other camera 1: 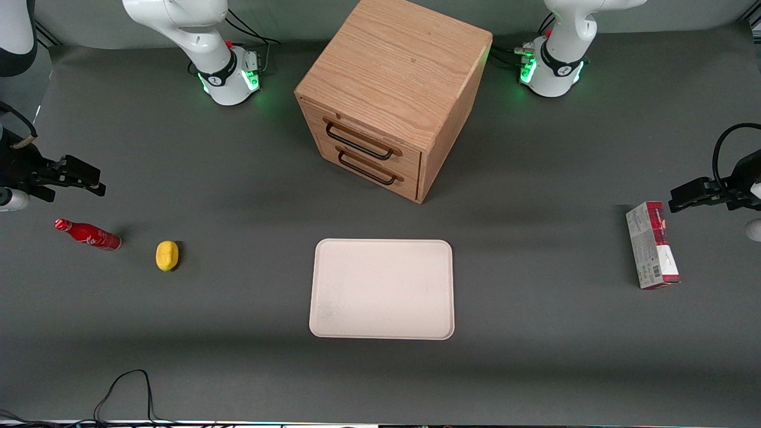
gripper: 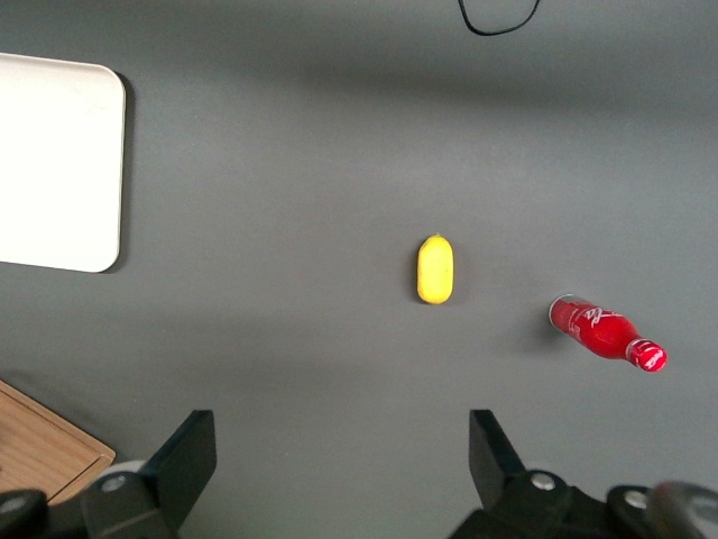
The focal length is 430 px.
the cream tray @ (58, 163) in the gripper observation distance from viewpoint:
22 inches
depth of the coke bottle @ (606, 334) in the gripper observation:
18 inches
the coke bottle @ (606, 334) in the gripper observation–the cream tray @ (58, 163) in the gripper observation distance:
28 inches
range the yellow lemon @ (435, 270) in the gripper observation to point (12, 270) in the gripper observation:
22 inches
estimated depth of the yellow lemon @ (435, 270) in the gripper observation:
21 inches
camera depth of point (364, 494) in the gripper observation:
25 inches
